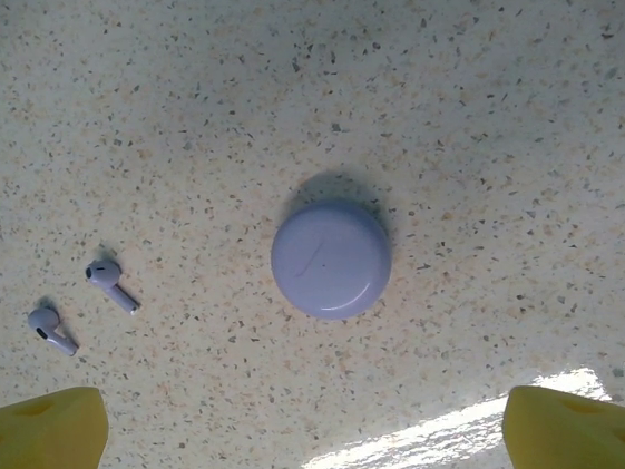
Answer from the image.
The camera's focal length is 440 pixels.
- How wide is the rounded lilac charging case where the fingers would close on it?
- 4.8 cm.
